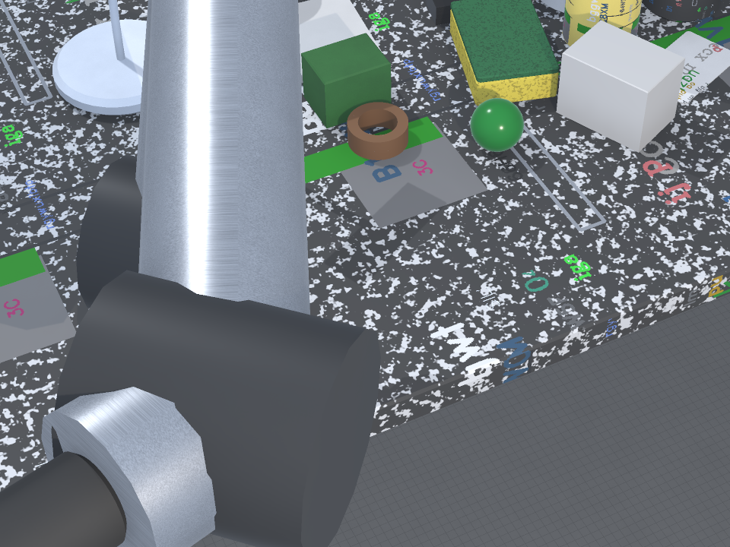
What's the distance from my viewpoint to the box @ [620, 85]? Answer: about 45.1 in
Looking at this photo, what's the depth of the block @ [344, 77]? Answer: about 46.2 in
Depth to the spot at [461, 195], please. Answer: about 45.2 in
